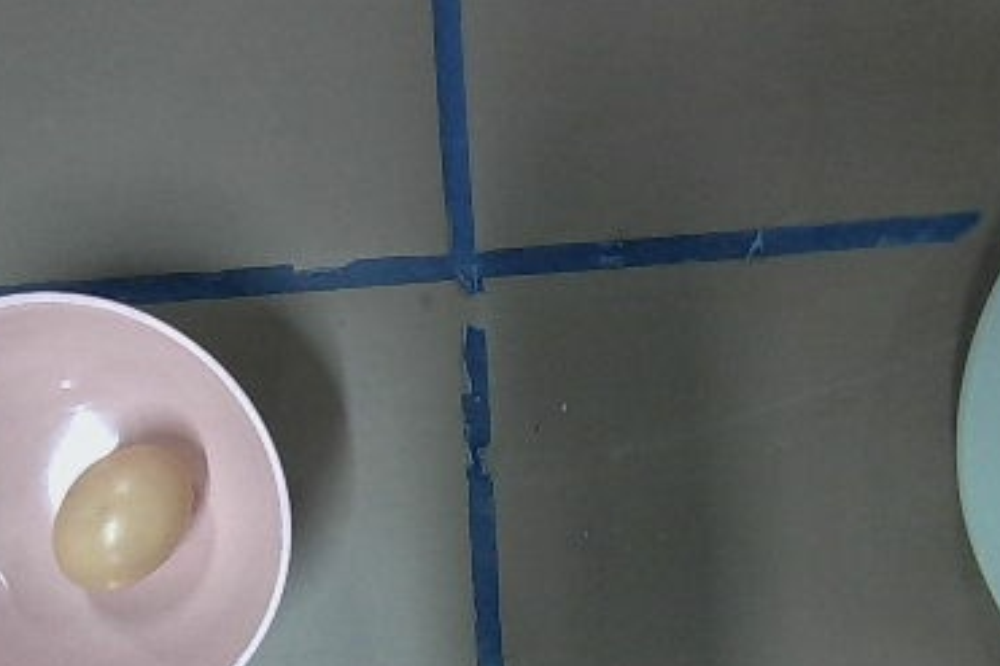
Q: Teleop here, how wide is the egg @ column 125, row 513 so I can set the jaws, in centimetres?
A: My estimate is 5.7 centimetres.
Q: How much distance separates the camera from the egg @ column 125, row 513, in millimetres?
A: The egg @ column 125, row 513 sits about 427 millimetres away.
